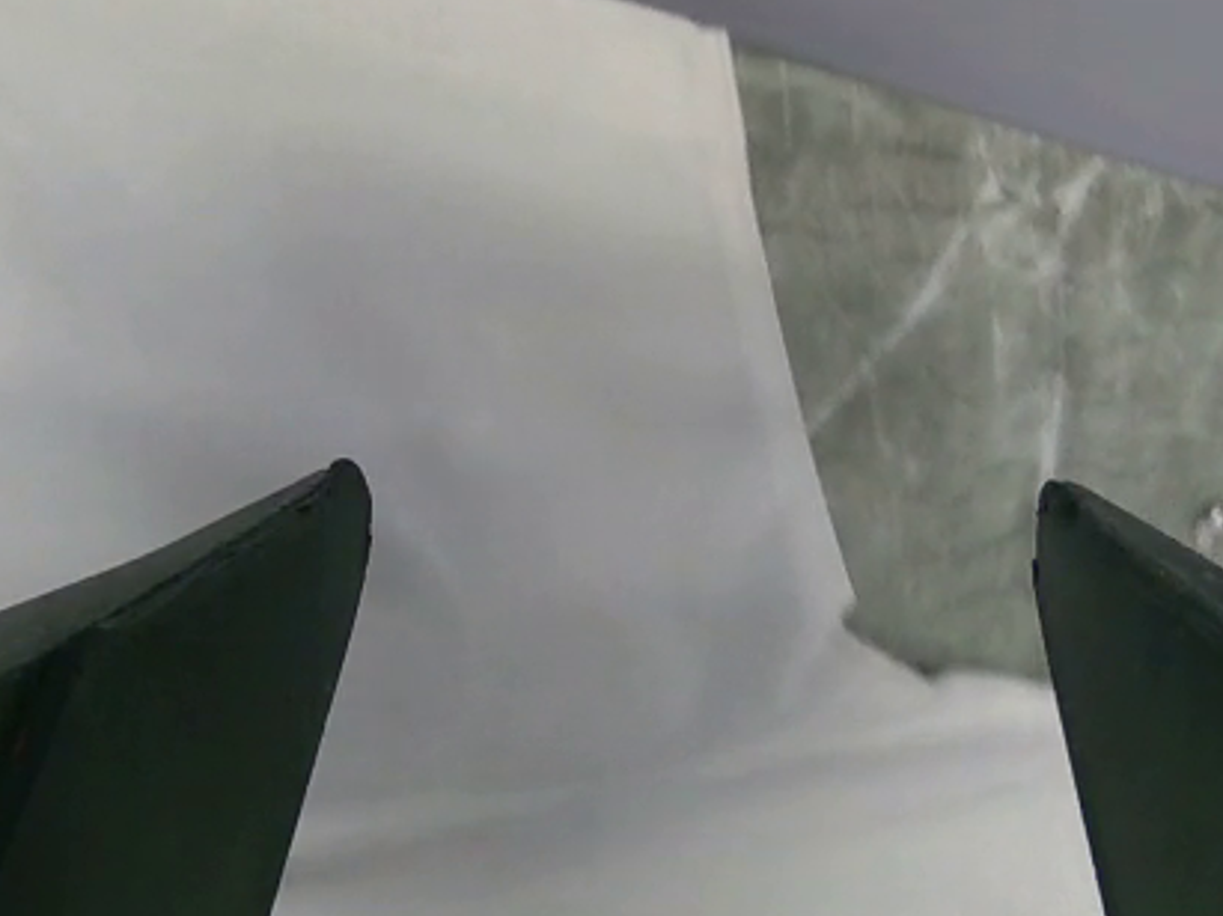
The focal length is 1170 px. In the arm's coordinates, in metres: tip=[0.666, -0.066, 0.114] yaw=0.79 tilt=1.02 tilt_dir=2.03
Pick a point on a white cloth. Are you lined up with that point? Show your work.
White cloth: pixel (206, 185)
Spot straight below the gripper: (504, 473)
Offset right in the image ≈ -0.056 m
Offset up in the image ≈ 0.052 m
Image right, in the arm's axes = (cos(yaw), sin(yaw)) = (cos(0.79), sin(0.79)) = (0.704, 0.710)
Image up, in the arm's axes = (-sin(yaw), cos(yaw)) = (-0.710, 0.704)
Move = offset right · image right + offset up · image up = -0.056 · (0.704, 0.710) + 0.052 · (-0.710, 0.704) = (-0.076, -0.003) m
New position = tip + move = (0.666, -0.066) + (-0.076, -0.003) = (0.590, -0.069) m
Distance to move = √((-0.076)² + (-0.003)²) = 0.076 m
Lined up (within 0.02 m)? 0.076 ≥ 0.02, so no
